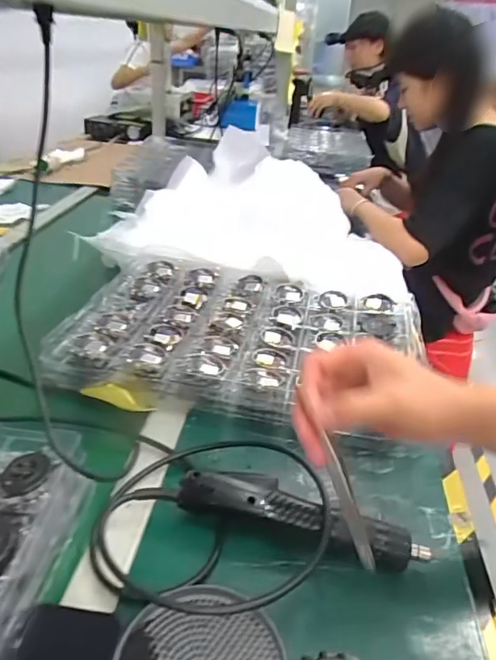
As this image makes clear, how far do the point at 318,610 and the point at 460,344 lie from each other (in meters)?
1.135

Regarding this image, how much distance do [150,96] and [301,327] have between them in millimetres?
2084

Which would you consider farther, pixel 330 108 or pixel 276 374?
pixel 330 108

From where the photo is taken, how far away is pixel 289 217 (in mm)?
1110

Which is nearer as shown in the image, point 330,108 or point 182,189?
point 182,189

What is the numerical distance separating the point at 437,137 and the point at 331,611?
104.8 cm

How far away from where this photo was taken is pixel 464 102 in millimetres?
1184

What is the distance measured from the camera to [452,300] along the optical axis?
4.331 ft

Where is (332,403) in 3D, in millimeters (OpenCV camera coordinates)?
(60, 52, 357)

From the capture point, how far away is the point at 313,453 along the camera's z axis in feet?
1.181

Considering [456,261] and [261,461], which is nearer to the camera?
[261,461]

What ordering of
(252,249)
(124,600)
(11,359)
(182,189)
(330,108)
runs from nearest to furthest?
(124,600) → (11,359) → (182,189) → (252,249) → (330,108)

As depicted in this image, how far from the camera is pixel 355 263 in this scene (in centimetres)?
120.1

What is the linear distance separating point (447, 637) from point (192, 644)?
20.0 cm

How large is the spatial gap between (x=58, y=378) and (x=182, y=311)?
0.190 metres

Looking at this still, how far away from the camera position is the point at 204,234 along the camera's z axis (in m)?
1.127

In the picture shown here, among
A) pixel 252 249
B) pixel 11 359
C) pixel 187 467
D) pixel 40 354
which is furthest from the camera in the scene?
pixel 252 249

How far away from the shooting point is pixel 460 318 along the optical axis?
133.9 centimetres

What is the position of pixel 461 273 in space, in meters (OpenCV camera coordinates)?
(0.533, -0.142, 1.254)

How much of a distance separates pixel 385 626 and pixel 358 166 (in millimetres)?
1609

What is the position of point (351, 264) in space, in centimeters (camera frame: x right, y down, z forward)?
(25.7, -16.3, 124.3)

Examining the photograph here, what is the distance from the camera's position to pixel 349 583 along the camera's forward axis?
1.386 feet

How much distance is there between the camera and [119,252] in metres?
0.842
